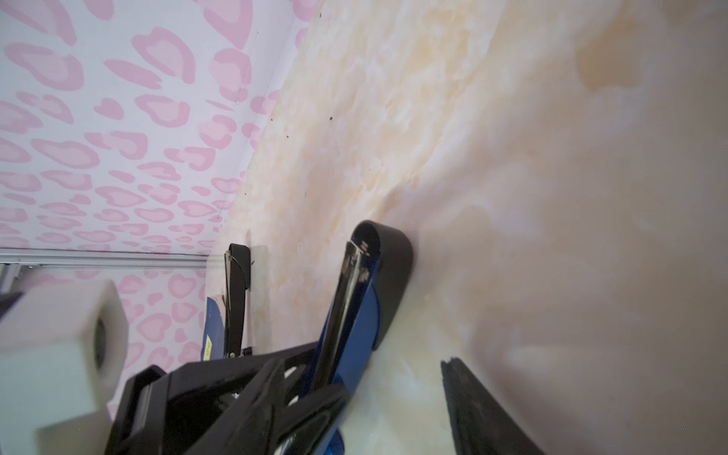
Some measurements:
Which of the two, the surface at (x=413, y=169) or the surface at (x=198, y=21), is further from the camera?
surface at (x=198, y=21)
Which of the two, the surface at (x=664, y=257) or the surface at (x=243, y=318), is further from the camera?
surface at (x=243, y=318)
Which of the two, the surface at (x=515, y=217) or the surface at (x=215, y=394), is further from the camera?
surface at (x=215, y=394)
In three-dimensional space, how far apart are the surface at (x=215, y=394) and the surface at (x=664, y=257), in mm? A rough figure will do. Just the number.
178
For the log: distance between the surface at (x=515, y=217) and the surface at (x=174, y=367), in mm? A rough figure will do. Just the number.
914
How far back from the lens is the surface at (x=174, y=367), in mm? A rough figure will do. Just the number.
703
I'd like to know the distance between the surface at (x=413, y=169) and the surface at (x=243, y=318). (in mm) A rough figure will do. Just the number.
319
